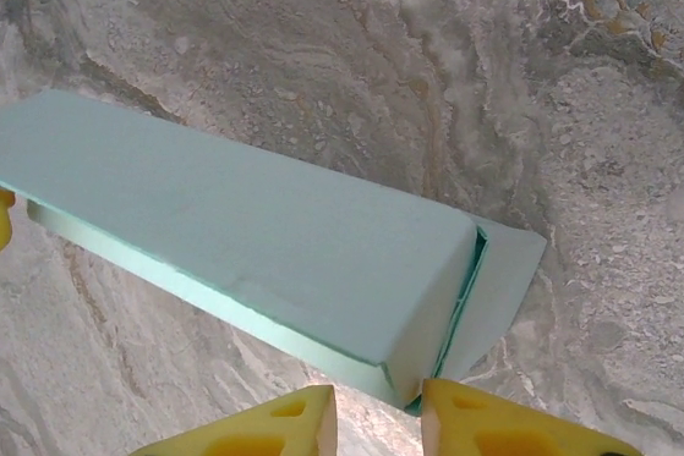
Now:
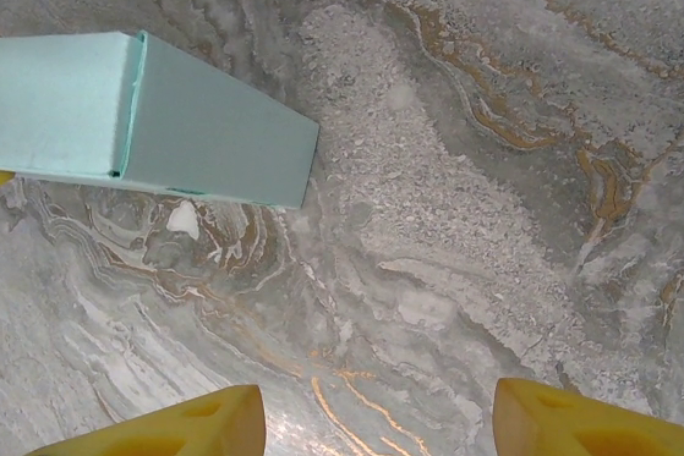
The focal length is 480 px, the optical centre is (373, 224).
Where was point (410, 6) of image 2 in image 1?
out of view
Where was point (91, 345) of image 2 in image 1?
[244, 392]
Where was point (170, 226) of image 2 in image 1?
hidden
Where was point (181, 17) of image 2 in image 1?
[391, 44]
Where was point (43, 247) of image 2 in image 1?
hidden
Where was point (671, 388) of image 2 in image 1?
out of view
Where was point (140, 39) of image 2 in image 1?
moved
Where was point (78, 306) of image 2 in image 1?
[234, 347]
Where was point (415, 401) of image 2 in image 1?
out of view
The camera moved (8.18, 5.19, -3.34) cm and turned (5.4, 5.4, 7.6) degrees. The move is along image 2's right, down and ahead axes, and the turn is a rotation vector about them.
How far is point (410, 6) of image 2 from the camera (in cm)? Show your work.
Same point in image 1: out of view, so can't triangulate
Depth: about 21.1 cm
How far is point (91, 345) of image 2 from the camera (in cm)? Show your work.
Same point in image 1: (244, 392)
Lens distortion: small
With the camera's turn undone = (244, 392) rotated by (-5.4, -5.4, -7.6) degrees = (216, 471)
Disparity in y = 471 - 345 = 126 px
Pixels from centre = 471 - 224 = 247 px
Depth = (focal length * move down - pixels from centre * move ahead) / disparity = (480 * 5.19 - 247 * (-3.34)) / 126 = (2491.2 - (-824.98)) / 126 = 3316.18 / 126 = 26.3 cm
